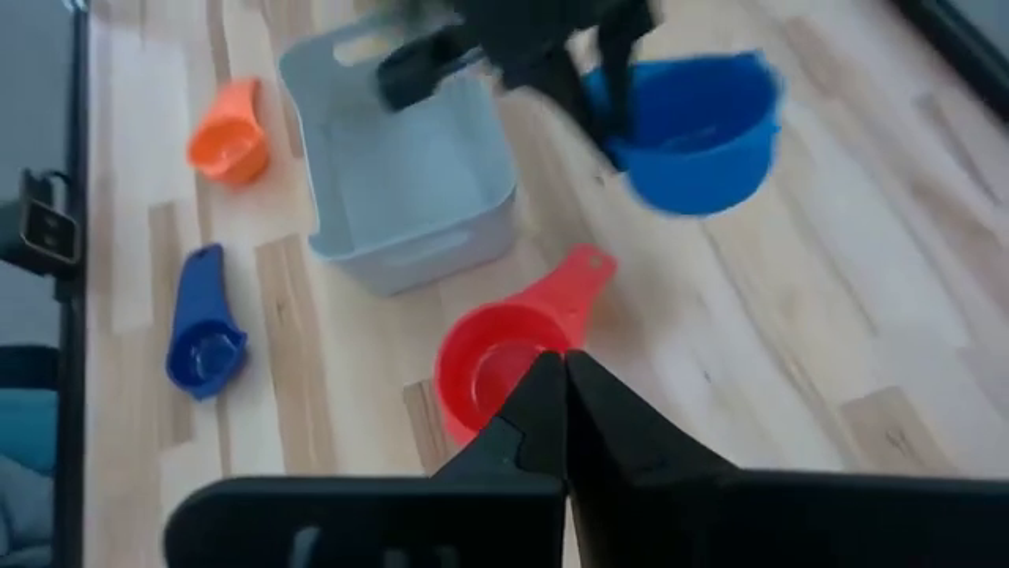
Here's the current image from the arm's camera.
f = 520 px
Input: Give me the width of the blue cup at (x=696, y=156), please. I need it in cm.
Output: Approx. 7.5 centimetres
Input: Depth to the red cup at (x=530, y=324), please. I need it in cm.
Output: Approx. 32.7 centimetres
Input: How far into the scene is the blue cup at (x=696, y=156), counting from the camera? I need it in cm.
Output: Approx. 22.5 centimetres
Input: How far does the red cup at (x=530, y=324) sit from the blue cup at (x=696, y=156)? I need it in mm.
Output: Approx. 147 millimetres
